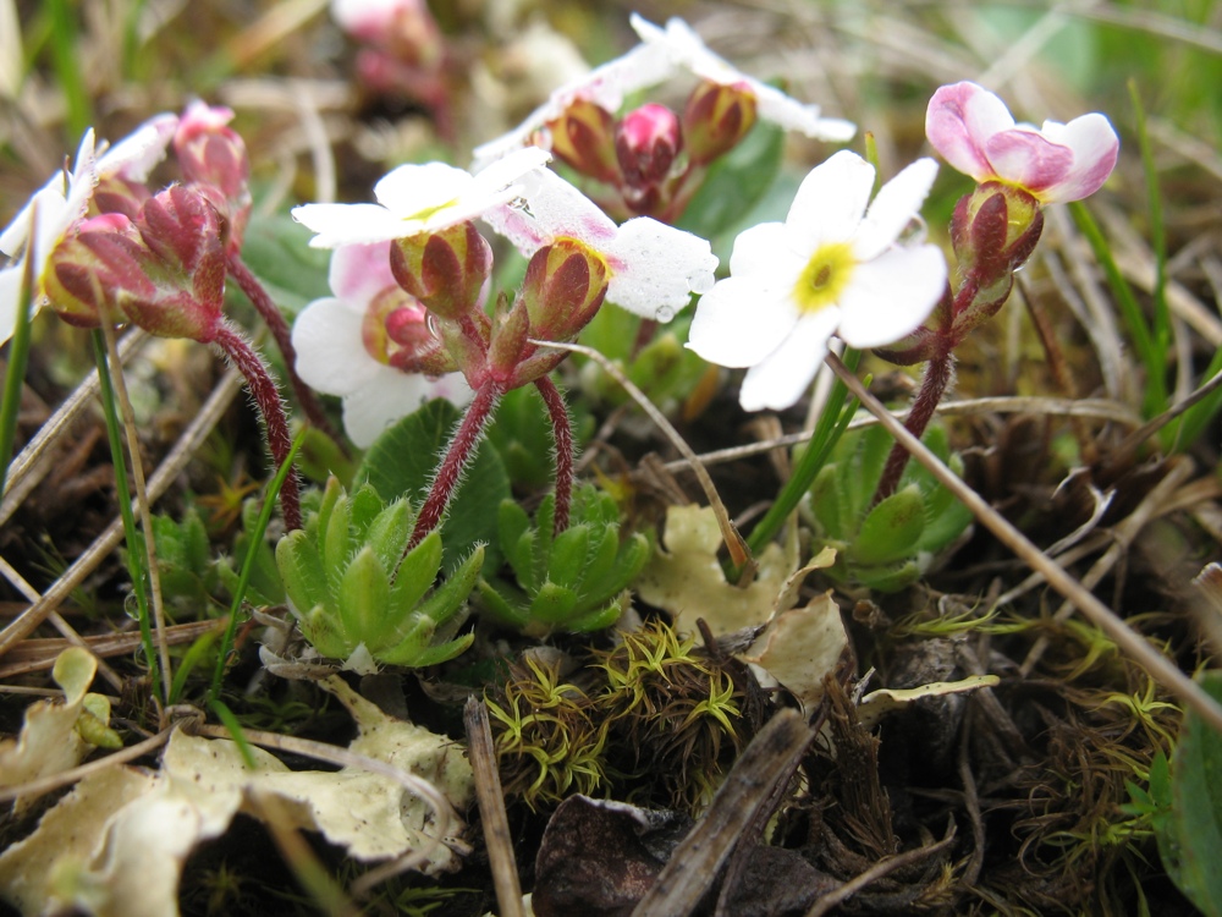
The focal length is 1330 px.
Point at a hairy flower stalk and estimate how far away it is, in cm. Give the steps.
Position in the image: (991, 225)
Endpoints: (878, 500), (1046, 122)
Apparent span = sqrt((1046 - 878)^2 + (500 - 122)^2) = 414 px
Real span: about 1.3 cm
Depth = focal length * real span / apparent span = 1330 * 1.3 / 414 = 4.2 cm
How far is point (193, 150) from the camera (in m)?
0.05
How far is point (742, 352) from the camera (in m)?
0.04
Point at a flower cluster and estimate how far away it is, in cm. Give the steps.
Position in the image: (650, 128)
Endpoints: (474, 154), (852, 125)
Apparent span = sqrt((852 - 474)^2 + (154 - 125)^2) = 379 px
Real span: about 1.6 cm
Depth = focal length * real span / apparent span = 1330 * 1.6 / 379 = 5.6 cm
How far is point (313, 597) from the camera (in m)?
0.04
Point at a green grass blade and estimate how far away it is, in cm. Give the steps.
Position in the image: (127, 510)
Endpoints: (95, 331), (159, 696)
Apparent span = sqrt((159 - 95)^2 + (696 - 331)^2) = 371 px
Real span: about 1.2 cm
Depth = focal length * real span / apparent span = 1330 * 1.2 / 371 = 4.3 cm
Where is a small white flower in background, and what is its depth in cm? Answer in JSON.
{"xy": [820, 280], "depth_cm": 4.2}
